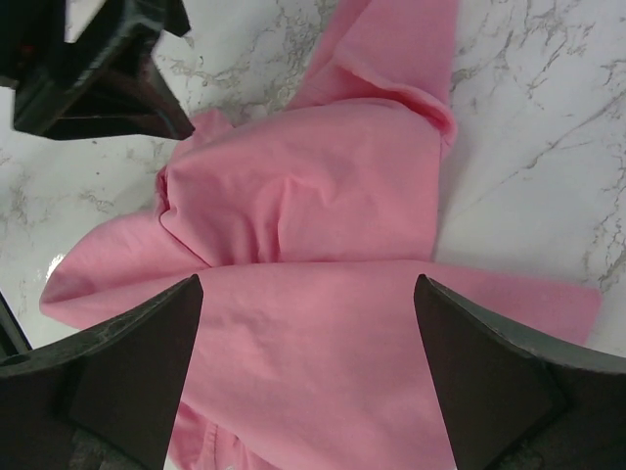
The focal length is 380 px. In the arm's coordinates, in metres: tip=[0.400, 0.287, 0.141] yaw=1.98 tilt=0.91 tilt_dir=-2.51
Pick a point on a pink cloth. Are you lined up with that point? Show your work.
Pink cloth: at (300, 212)
Spot straight below the gripper: (350, 270)
Error right in the image ~ -0.035 m
Error up in the image ~ 0.038 m
Image right, in the arm's axes = (cos(yaw), sin(yaw)) = (cos(1.98), sin(1.98)) = (-0.398, 0.917)
Image up, in the arm's axes = (-sin(yaw), cos(yaw)) = (-0.917, -0.398)
Move = error right * image right + error up * image up = -0.035 * (-0.398, 0.917) + 0.038 * (-0.917, -0.398) = (-0.021, -0.047) m
Goal = tip + move = (0.400, 0.287) + (-0.021, -0.047) = (0.379, 0.240) m
Length of the move = sqrt((-0.021)**2 + (-0.047)**2) = 0.051 m
Lined up (within 0.02 m)? 0.051 >= 0.02, so no
